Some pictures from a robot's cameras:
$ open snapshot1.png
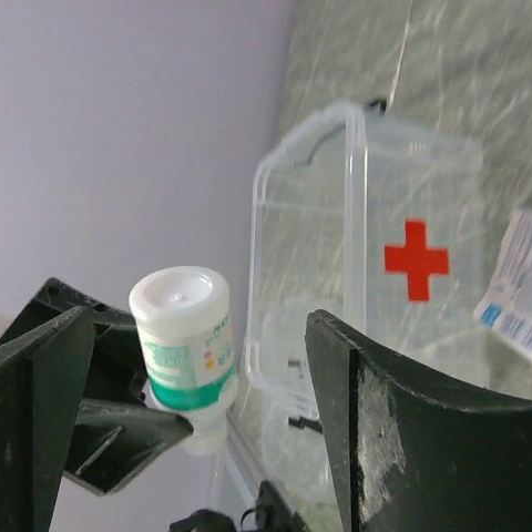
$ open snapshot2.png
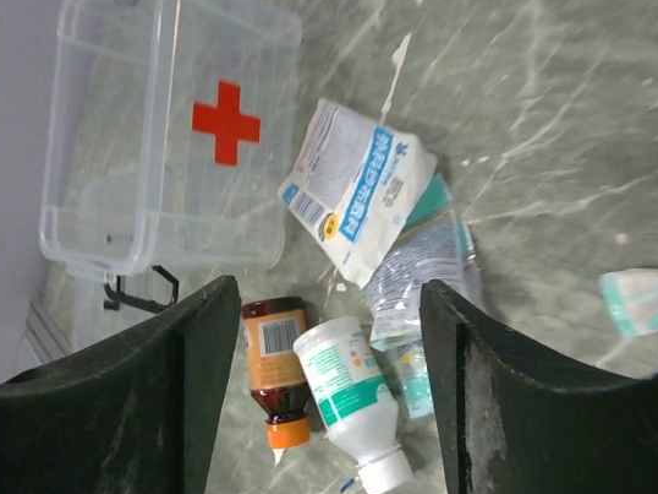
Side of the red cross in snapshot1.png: right.
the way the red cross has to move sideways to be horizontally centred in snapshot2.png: right.
